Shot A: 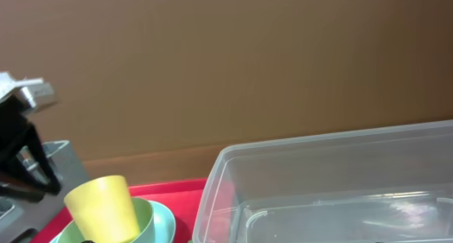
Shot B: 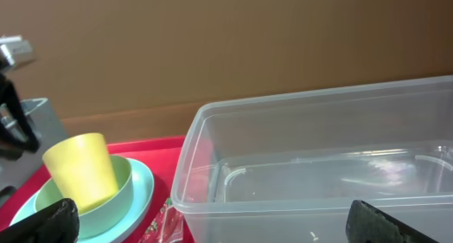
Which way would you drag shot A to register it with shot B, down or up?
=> up
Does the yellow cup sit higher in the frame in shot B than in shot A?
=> yes
